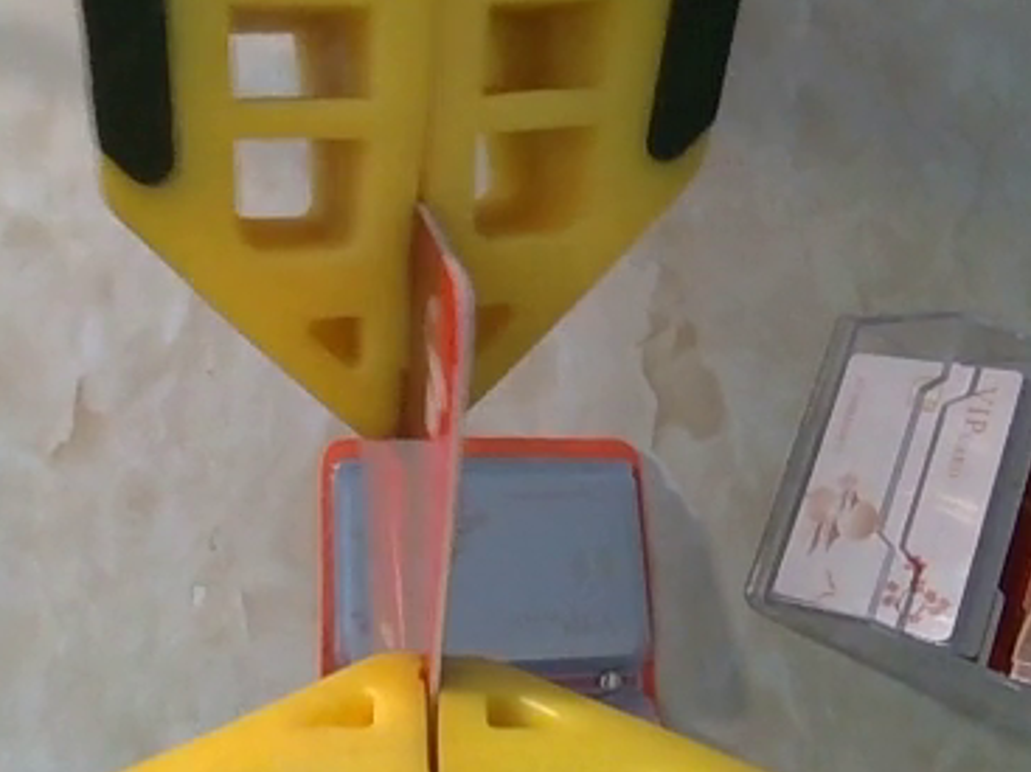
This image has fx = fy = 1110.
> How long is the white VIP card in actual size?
approx. 83 millimetres
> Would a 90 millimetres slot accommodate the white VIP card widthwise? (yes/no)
yes
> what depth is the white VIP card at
approx. 339 millimetres
